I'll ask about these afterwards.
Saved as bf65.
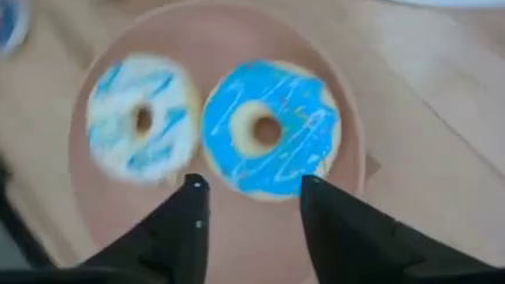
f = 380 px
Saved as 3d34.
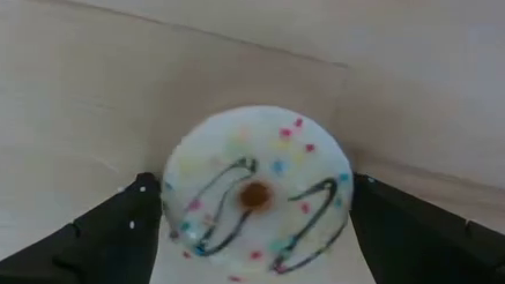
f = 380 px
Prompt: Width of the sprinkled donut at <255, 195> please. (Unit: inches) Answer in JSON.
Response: {"answer_in": 1.9}

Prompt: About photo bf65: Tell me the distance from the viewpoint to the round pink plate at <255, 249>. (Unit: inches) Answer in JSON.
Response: {"answer_in": 9.2}

